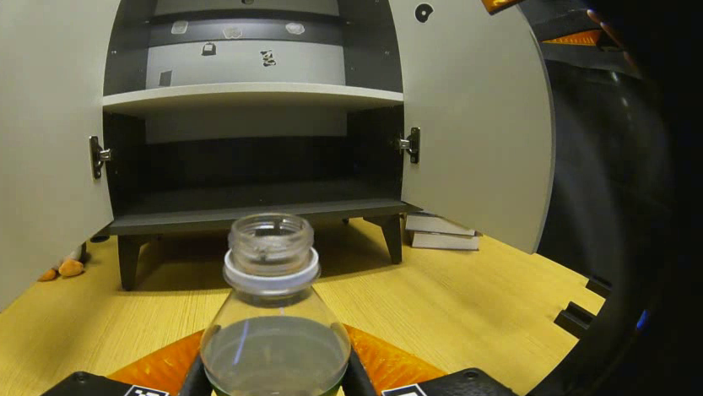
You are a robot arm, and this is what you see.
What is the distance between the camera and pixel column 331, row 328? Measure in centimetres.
9.2 cm.
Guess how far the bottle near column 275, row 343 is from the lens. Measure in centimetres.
7.9 cm.
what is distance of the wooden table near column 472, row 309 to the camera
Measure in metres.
0.357 m.
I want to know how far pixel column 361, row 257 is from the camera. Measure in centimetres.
50.9 cm.
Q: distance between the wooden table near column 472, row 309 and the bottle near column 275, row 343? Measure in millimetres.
378 mm.
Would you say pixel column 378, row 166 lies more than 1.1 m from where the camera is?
No.
